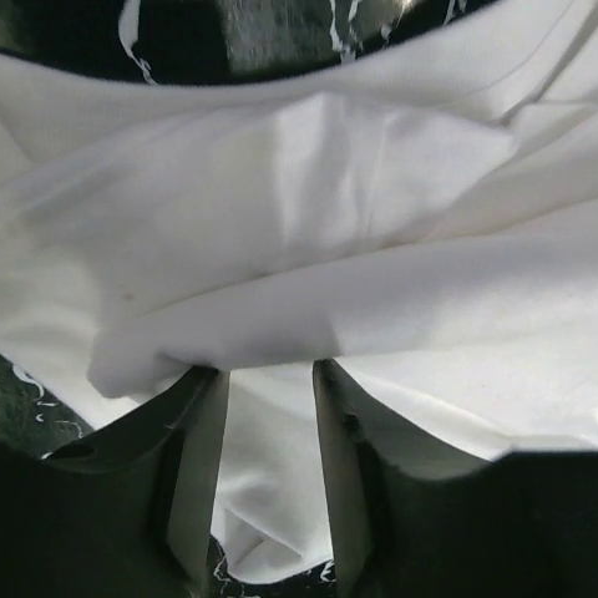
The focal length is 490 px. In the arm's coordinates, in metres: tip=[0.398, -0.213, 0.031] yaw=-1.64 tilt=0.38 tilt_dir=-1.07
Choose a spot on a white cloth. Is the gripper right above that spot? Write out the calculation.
White cloth: pixel (437, 212)
Going straight down, the gripper lands at: (267, 365)
Gap right in the picture ≈ 0.048 m
Gap up in the picture ≈ 0.046 m
Picture right, in the arm's axes = (cos(yaw), sin(yaw)) = (cos(-1.64), sin(-1.64)) = (-0.069, -0.998)
Picture up, in the arm's axes = (-sin(yaw), cos(yaw)) = (0.998, -0.069)
Move = gap right · picture right + gap up · picture up = 0.048 · (-0.069, -0.998) + 0.046 · (0.998, -0.069) = (0.043, -0.051) m
Target = tip + move = (0.398, -0.213) + (0.043, -0.051) = (0.441, -0.264) m
Distance to move = √(0.043² + (-0.051)²) = 0.067 m
Lined up (within 0.02 m)? 0.067 ≥ 0.02, so no
